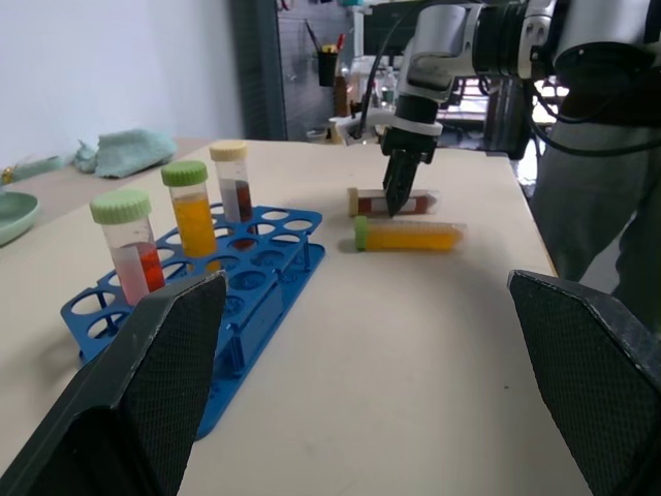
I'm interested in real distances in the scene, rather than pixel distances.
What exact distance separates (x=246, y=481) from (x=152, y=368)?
184 millimetres

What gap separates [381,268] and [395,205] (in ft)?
0.386

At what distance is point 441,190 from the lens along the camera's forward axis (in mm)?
595

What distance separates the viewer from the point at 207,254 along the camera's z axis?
0.346 metres

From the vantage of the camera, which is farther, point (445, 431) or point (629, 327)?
point (445, 431)

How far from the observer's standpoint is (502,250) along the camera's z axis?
429mm

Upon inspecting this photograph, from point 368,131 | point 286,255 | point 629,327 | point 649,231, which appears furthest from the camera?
point 649,231

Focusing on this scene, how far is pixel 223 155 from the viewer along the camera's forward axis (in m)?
0.372

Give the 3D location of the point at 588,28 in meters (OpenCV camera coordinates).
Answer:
(0.197, -0.172, 0.306)

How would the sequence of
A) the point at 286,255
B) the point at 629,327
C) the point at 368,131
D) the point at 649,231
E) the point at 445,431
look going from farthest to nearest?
the point at 649,231, the point at 368,131, the point at 286,255, the point at 445,431, the point at 629,327

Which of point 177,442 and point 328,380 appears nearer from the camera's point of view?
point 177,442

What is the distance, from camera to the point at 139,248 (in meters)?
0.267

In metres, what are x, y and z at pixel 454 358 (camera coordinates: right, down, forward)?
(0.089, 0.076, 0.290)

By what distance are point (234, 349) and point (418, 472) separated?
131 mm

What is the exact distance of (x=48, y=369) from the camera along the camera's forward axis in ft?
0.960

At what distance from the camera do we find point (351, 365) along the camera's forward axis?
28.7 cm

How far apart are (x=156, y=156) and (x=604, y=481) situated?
2.614 ft

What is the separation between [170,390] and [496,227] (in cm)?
46.8

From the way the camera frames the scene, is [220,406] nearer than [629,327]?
No

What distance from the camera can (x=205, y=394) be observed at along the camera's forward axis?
0.085 meters

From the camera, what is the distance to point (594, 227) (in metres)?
0.853

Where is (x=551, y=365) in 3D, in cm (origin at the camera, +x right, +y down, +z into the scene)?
(4.5, 2.3, 8.3)

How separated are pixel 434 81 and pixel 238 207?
23.8 centimetres
